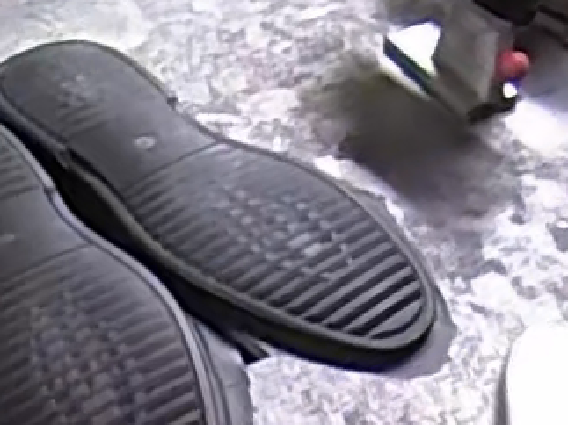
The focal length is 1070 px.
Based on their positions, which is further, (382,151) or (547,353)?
(382,151)

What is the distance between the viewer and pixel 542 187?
0.90 metres

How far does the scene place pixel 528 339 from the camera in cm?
76.1

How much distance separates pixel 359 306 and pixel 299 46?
1.761 ft

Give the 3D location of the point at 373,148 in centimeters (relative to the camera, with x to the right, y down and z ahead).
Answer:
(7.8, -5.6, 92.5)

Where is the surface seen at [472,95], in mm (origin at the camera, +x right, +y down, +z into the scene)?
(169, -105, 948)

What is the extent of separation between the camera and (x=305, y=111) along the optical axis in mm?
956

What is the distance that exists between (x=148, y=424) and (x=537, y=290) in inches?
16.59

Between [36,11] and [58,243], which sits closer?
[58,243]

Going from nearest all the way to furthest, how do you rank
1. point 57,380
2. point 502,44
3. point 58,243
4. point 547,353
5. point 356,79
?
point 57,380 → point 58,243 → point 547,353 → point 502,44 → point 356,79

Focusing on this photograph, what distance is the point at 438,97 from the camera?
972mm

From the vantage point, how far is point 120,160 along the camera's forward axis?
593mm

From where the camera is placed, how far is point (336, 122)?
947 millimetres

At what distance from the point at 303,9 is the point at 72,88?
482 mm

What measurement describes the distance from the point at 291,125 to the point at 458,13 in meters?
0.18

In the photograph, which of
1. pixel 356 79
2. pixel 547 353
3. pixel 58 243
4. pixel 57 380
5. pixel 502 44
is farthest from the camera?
pixel 356 79

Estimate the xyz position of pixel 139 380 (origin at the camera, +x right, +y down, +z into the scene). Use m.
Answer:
(-0.065, 0.075, 0.483)

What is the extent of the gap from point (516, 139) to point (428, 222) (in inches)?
5.73

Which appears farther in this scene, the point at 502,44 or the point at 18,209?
the point at 502,44

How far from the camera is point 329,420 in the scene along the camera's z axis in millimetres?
708

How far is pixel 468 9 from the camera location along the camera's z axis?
0.92m

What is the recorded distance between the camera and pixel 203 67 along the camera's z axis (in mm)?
1002

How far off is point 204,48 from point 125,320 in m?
0.56
